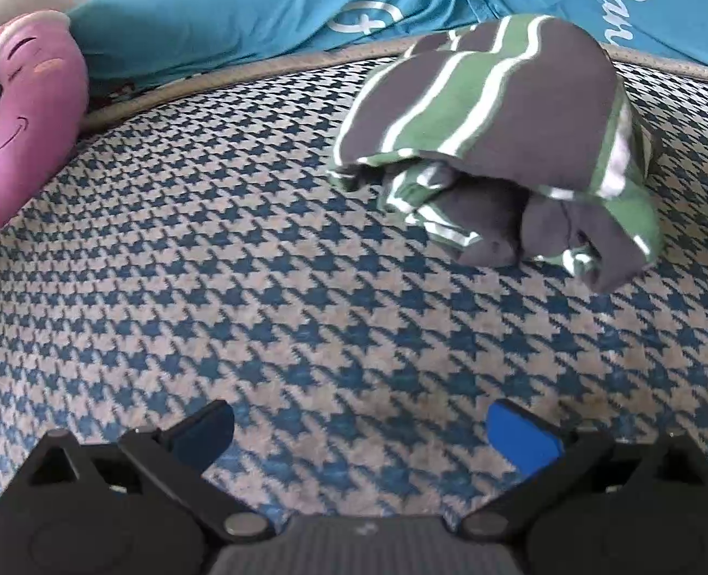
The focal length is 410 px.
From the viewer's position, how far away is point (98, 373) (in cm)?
19.4

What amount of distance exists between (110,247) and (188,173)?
0.09 m

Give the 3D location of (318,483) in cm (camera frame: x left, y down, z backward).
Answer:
(1.4, 7.6, -14.5)

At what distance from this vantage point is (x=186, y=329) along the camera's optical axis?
0.20 m

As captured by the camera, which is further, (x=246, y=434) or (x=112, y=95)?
(x=112, y=95)

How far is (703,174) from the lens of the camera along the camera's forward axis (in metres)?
0.21

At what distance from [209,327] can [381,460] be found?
11.2cm

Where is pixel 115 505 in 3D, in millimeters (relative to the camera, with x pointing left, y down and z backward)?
(43, 38, -56)

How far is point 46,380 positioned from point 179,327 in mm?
105

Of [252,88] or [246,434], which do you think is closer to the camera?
[246,434]

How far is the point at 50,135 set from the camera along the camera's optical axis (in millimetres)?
316

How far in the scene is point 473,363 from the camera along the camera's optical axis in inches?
6.55

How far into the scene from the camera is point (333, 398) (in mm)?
166

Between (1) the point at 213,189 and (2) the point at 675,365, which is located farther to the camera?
(1) the point at 213,189

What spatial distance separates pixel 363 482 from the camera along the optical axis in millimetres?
142

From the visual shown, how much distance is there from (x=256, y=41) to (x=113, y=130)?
0.640 feet

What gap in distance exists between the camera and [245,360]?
7.28 inches

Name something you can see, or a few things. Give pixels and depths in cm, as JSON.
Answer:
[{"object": "houndstooth mattress", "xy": [301, 272], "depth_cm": 21.3}, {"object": "blue printed sheet", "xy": [259, 5], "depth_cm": 37.6}]
